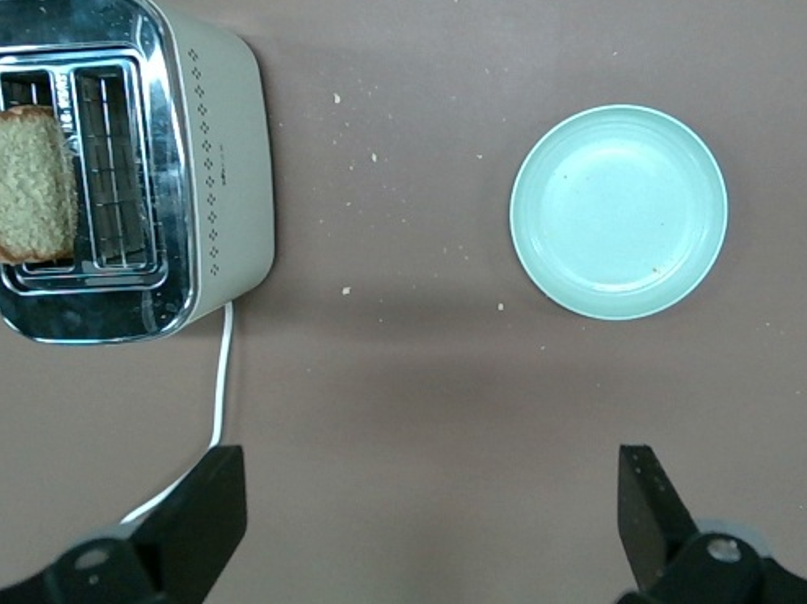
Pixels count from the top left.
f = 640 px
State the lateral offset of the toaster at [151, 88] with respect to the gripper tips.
Roughly 20.7 cm left.
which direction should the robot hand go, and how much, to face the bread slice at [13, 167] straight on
Approximately 29.3 cm left and 7.4 cm up.
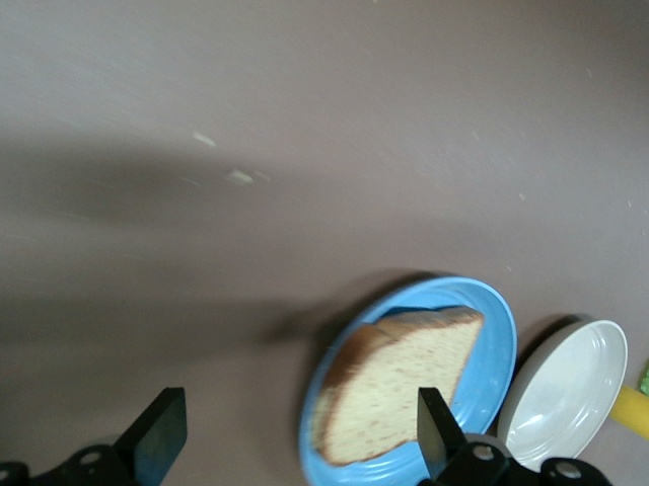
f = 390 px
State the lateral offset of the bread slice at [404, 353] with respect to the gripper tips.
Roughly 5.9 cm right.
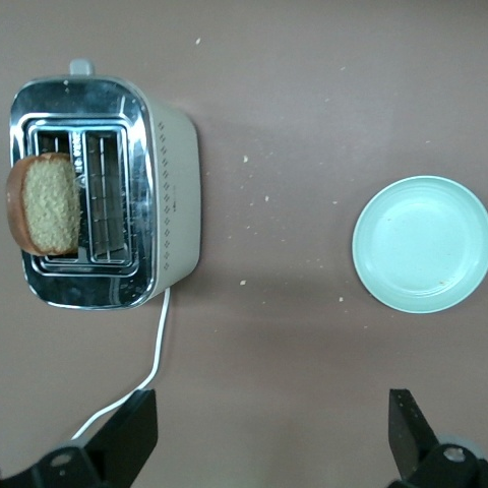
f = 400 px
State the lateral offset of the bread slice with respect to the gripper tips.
Roughly 24.8 cm left.
